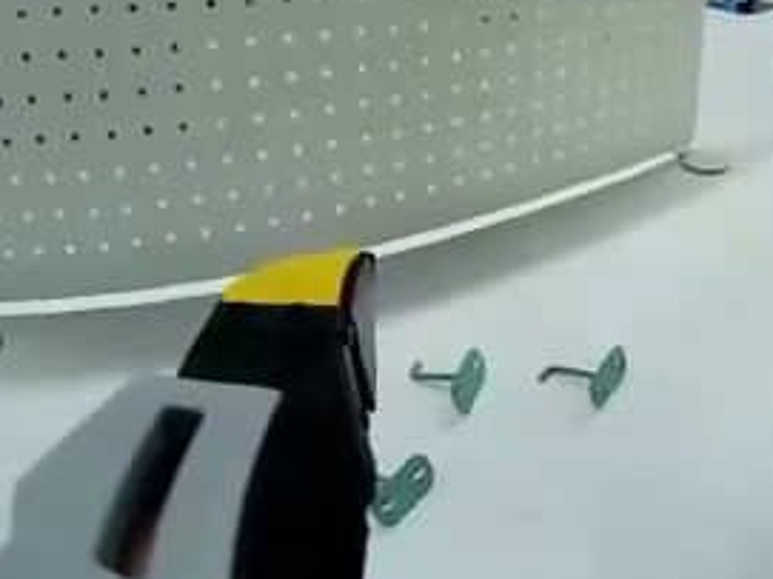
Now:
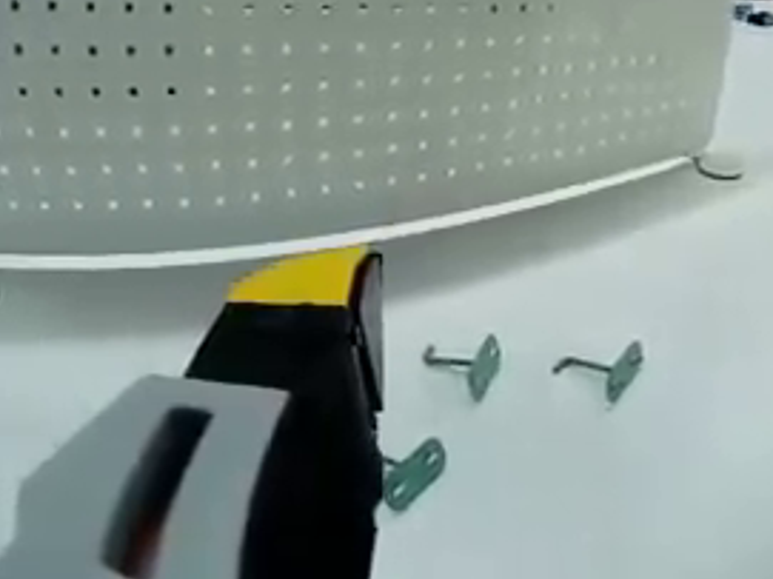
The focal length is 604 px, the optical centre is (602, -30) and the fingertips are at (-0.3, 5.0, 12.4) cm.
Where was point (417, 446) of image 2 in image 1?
[405, 462]
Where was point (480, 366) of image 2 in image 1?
[464, 380]
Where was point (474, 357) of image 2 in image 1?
[458, 372]
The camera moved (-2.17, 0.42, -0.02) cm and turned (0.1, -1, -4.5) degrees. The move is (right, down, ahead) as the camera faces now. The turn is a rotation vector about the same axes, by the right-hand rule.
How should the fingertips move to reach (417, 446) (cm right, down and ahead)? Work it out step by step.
In image 1: (405, 462)
Lens distortion: too large to triangulate
Depth by eye ≈ 19.8 cm
Right of the camera ≈ -8.2 cm
Down from the camera ≈ 21.3 cm
Offset = (right, down, depth) − fingertips = (-8.2, 21.3, 19.8) − (-0.3, 5.0, 12.4) = (-7.9, 16.3, 7.4) cm
Between the fingers? no
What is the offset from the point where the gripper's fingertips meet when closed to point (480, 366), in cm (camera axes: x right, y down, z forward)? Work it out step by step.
In image 1: (464, 380)
Lens distortion: too large to triangulate
Depth by eye ≈ 26.7 cm
Right of the camera ≈ -6.5 cm
Down from the camera ≈ 21.1 cm
Offset = (right, down, depth) − fingertips = (-6.5, 21.1, 26.7) − (-0.3, 5.0, 12.4) = (-6.2, 16.1, 14.3) cm
Between the fingers? no
